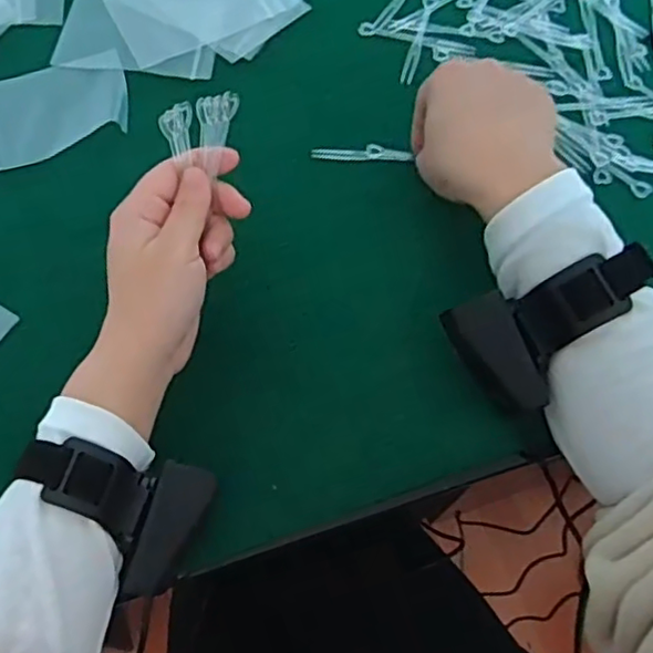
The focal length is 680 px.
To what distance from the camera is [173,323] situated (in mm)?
359

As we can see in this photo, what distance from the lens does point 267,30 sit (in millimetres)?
543

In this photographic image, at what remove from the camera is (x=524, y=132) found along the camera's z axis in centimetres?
40.9

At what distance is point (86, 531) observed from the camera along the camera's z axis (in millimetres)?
312

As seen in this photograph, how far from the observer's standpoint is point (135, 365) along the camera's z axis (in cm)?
34.5

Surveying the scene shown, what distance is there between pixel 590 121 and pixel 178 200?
305 millimetres

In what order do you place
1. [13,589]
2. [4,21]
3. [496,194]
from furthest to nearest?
[4,21]
[496,194]
[13,589]

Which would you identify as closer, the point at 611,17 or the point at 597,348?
the point at 597,348

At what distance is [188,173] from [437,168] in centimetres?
14.4

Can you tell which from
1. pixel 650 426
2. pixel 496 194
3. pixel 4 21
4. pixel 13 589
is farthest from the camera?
pixel 4 21

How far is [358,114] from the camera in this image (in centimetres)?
50.4

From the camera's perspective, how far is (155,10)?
0.541 metres

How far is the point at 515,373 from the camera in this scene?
0.385 meters

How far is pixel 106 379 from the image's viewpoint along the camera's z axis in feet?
1.114

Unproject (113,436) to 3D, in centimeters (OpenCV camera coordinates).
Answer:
(-10.9, 5.7, 33.2)

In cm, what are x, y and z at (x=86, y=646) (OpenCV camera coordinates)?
(-11.7, 15.6, 30.2)

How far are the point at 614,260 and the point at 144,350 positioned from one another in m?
0.250

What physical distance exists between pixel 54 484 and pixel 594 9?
0.518 m

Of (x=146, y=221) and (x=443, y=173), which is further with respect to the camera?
(x=443, y=173)

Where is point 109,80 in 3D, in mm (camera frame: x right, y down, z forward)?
(-160, -176, 507)

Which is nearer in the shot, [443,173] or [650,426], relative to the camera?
[650,426]

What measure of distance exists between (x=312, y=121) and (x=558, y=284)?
0.705 feet

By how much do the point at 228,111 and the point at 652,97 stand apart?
31.9 centimetres
